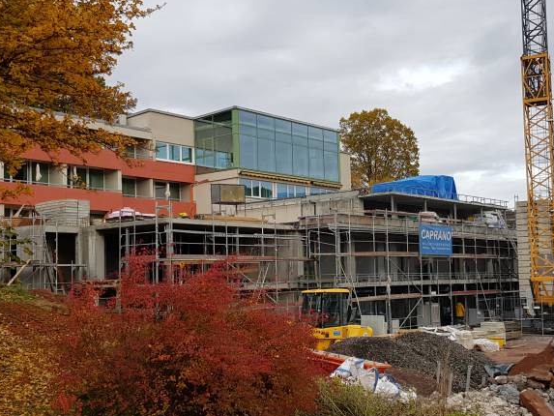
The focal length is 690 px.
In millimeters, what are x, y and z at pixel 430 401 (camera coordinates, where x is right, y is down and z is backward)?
(2368, 2970, -10573)

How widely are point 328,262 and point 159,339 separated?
2628 cm

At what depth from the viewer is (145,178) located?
39.6m

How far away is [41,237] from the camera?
27993 millimetres

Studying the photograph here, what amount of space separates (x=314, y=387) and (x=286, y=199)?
2854 centimetres

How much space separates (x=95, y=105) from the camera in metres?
13.5

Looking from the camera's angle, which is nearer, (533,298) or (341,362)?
(341,362)

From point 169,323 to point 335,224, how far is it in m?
24.2

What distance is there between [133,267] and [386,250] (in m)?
28.1

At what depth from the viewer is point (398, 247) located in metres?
39.7

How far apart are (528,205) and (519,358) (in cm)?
2088

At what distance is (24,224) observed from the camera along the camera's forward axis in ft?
98.7

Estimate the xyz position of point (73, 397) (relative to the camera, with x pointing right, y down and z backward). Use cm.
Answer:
(-268, 250, -919)

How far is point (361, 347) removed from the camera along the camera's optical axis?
728 inches

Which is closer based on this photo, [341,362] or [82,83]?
[82,83]

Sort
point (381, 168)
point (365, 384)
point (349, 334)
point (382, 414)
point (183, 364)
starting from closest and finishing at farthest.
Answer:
point (183, 364), point (382, 414), point (365, 384), point (349, 334), point (381, 168)

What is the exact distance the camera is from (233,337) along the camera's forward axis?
876 centimetres

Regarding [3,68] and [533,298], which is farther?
[533,298]

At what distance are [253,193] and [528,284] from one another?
59.8 ft

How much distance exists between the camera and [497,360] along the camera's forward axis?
24.0 metres

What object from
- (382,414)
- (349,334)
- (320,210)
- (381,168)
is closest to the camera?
(382,414)

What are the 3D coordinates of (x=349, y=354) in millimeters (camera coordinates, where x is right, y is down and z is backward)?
(1918, 3871, -18211)

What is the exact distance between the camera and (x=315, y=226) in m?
33.1
